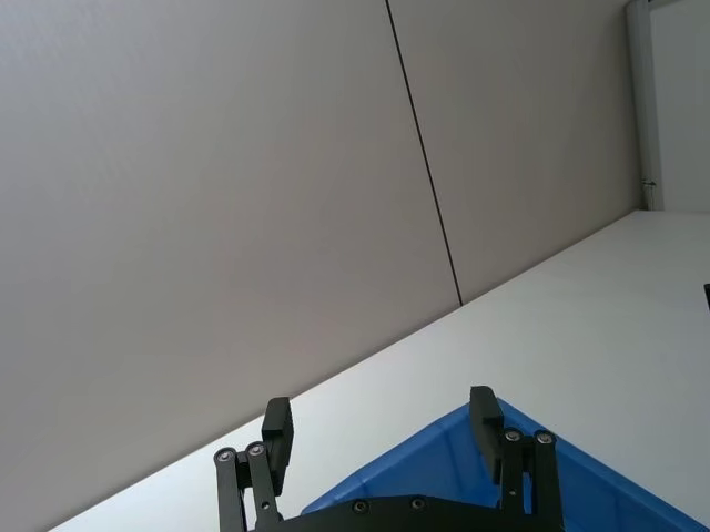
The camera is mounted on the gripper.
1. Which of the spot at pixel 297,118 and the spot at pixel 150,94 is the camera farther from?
The spot at pixel 297,118.
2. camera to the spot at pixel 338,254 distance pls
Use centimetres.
Approx. 56.3 cm.
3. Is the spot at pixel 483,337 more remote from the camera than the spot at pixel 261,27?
Yes.
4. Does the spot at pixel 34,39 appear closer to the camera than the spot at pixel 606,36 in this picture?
Yes.
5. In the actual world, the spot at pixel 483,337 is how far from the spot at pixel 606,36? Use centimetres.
Approx. 53.5 cm.
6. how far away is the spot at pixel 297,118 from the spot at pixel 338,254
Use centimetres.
Approx. 17.4 cm.
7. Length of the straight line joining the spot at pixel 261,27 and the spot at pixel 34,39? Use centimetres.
Approx. 21.4 cm.
